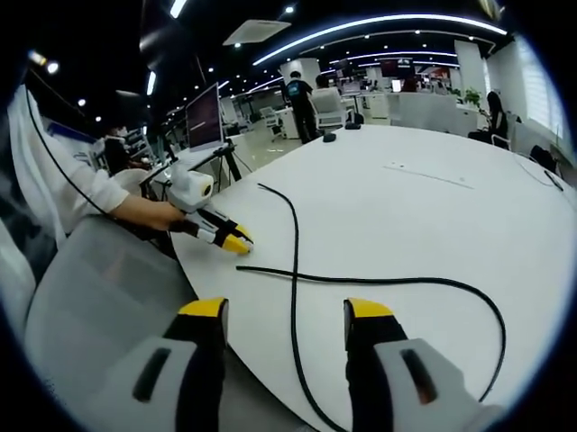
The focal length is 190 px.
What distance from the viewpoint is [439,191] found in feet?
1.140

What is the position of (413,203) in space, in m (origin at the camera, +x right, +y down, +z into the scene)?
(0.267, -0.028, 0.344)

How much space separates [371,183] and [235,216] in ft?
1.206

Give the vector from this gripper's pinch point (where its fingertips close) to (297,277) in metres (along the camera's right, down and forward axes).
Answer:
(0.009, 0.032, 0.157)

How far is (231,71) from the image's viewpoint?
4.038 meters

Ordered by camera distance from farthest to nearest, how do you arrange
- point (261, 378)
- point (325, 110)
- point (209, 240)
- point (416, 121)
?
point (325, 110) → point (416, 121) → point (209, 240) → point (261, 378)

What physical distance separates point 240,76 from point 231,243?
614.6cm

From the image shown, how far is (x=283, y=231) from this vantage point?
388mm

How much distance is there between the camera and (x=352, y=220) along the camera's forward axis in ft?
1.171

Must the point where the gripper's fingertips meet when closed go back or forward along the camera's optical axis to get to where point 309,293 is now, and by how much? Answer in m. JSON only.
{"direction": "forward", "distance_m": 0.130}

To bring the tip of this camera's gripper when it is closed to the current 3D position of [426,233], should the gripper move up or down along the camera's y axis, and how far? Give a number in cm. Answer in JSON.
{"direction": "up", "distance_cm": 3.2}

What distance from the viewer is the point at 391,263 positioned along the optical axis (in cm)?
25.3

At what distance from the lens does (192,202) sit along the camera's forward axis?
0.991 feet

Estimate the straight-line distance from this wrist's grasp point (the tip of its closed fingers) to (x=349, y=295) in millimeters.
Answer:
142

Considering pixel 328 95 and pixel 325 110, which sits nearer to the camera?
pixel 328 95

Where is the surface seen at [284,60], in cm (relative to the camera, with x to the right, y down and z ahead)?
(-13.8, -496.0, 451.3)

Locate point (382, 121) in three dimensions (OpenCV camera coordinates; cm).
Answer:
(224.5, -227.5, 373.3)

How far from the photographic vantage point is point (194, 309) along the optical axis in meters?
0.086

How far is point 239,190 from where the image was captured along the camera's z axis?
0.628m

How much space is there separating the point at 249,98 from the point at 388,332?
643.6 cm

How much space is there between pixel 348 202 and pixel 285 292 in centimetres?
24.5

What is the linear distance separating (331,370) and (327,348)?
0.096 ft

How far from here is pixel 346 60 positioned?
242.4 cm

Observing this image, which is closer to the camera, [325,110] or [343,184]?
[343,184]

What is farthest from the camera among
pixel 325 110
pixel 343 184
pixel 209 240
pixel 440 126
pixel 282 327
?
pixel 325 110

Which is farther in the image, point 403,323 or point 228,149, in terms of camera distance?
point 228,149

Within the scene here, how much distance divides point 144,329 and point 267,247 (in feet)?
0.872
